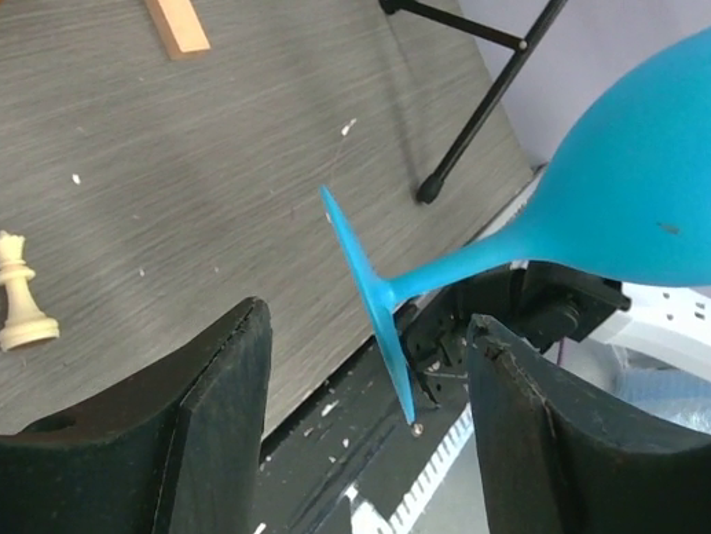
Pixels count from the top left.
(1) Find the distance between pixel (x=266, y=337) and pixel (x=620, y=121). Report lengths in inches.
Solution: 4.5 inches
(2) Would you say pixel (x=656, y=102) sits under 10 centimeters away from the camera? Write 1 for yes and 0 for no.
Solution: 0
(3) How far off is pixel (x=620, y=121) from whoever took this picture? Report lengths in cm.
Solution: 16.5 centimeters
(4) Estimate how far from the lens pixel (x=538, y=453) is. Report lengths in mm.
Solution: 82 millimeters
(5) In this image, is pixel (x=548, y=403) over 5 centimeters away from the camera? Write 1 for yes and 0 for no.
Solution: 1
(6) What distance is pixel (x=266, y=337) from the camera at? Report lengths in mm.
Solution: 138 millimeters
